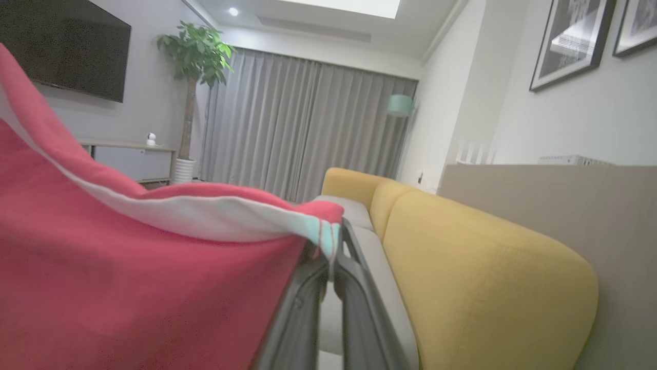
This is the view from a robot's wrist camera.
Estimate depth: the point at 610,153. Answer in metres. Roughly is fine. About 0.88 metres.
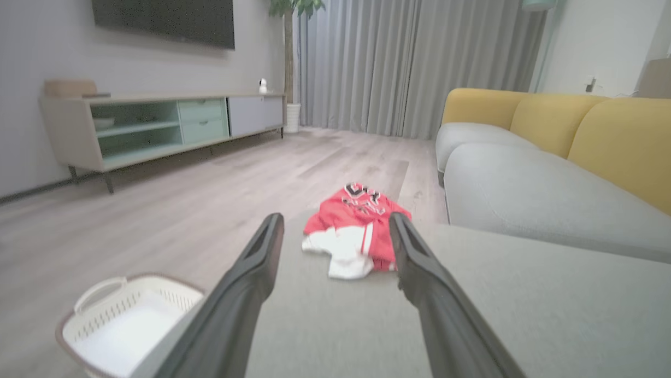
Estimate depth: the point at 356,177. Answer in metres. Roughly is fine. About 1.99 metres.
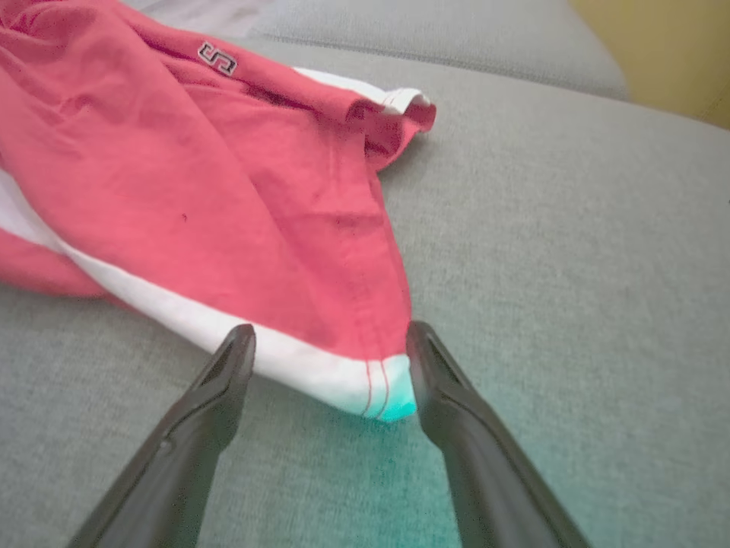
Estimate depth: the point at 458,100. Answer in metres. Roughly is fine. About 0.29 metres.
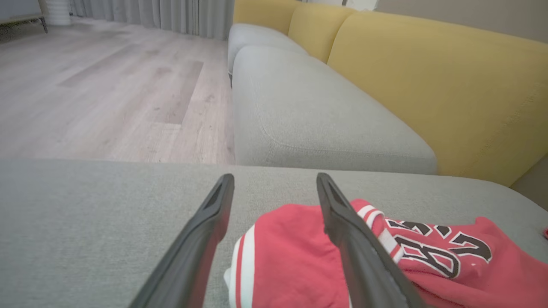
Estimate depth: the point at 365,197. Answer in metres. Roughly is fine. About 0.31 metres.
